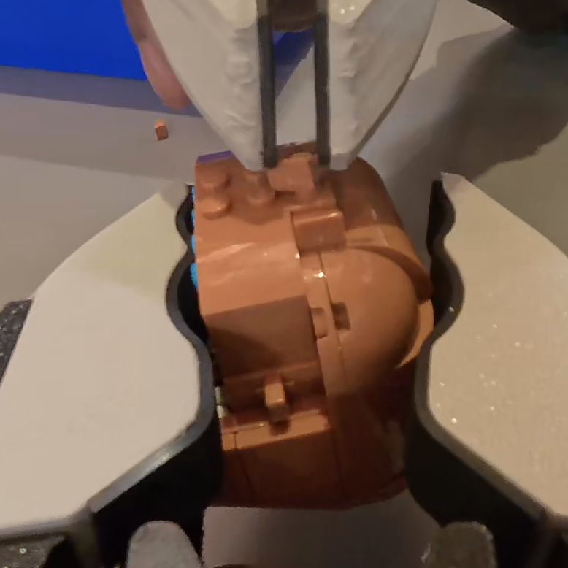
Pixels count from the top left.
1. how far between the spot at 14,100 and the spot at 291,100
[m] No need to be exact. Tell me briefly.
Just about 0.17m.
2. Let me know the depth of the spot at 336,22. [m] No need to be exact. Tell me briefly.
The spot at 336,22 sits about 0.08m away.
3. Find the distance between the spot at 135,455 and the camera. [m] No need to be exact. Tell me briefly.
It's about 0.07m away.
4. Camera-to-spot at 354,366 range in m? No need to be exact. Tell me briefly.
The spot at 354,366 sits about 0.09m away.
5. How far are the spot at 135,455 and the spot at 336,22 from each other in m? No need to be exact. Tell me briefly.
approx 0.07m
6. In this image, which is closer: the spot at 352,382 or the spot at 291,100? Tell me briefly.
It looks like the spot at 352,382 is nearer.
